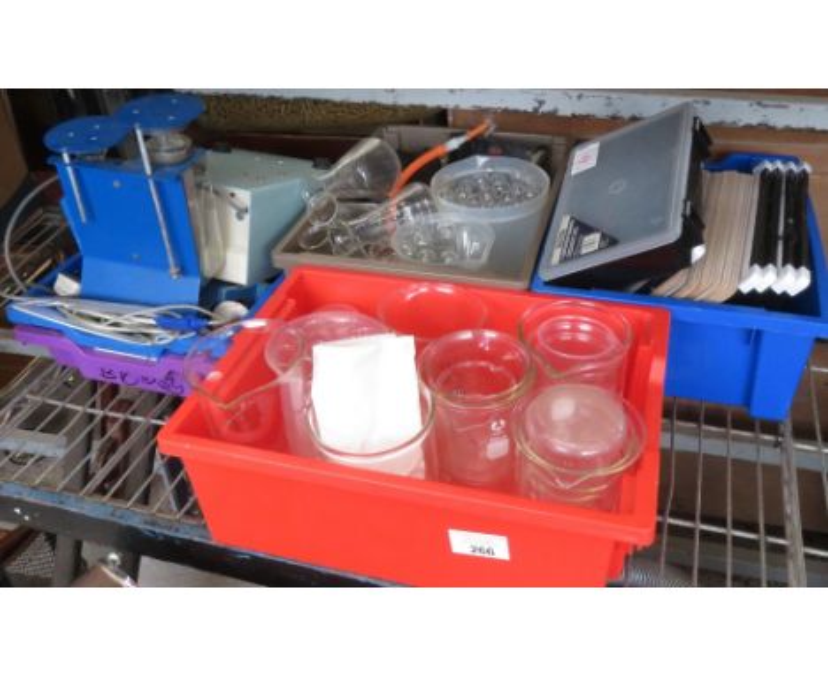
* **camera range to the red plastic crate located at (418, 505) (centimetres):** 85.0
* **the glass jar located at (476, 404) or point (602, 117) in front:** glass jar located at (476, 404)
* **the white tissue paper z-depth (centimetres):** 89.1
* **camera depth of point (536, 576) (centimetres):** 87.0
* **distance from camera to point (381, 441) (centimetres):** 88.2
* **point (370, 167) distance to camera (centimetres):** 121.9
